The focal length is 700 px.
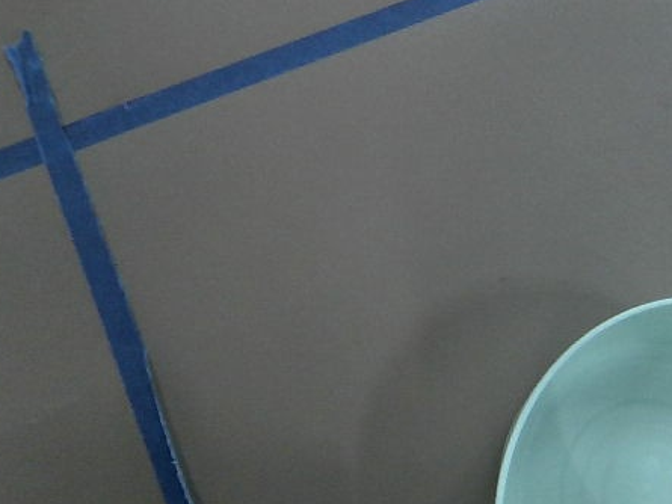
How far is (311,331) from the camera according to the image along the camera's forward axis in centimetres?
22.7

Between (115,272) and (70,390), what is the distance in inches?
1.49

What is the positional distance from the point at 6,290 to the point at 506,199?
0.162 meters

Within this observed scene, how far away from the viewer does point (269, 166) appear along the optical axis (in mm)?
234

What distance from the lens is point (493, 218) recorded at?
23.3cm

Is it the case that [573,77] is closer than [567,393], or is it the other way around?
[567,393]

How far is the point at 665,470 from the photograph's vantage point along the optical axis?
0.715 feet

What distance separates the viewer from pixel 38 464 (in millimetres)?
220

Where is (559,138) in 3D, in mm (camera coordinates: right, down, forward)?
(77, -39, 237)

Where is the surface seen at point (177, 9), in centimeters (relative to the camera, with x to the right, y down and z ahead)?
(-5.4, -8.3, 24.0)

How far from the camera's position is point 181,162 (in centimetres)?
23.3

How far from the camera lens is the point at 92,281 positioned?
0.748ft

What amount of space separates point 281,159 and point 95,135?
0.198ft

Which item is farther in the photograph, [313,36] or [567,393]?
[313,36]

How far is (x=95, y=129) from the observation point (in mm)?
234

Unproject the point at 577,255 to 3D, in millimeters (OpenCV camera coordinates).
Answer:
(81, 1, 232)

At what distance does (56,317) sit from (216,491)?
2.87 inches

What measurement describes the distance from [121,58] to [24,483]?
136mm

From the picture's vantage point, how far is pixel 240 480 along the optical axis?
221mm

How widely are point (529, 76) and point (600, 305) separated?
83 millimetres
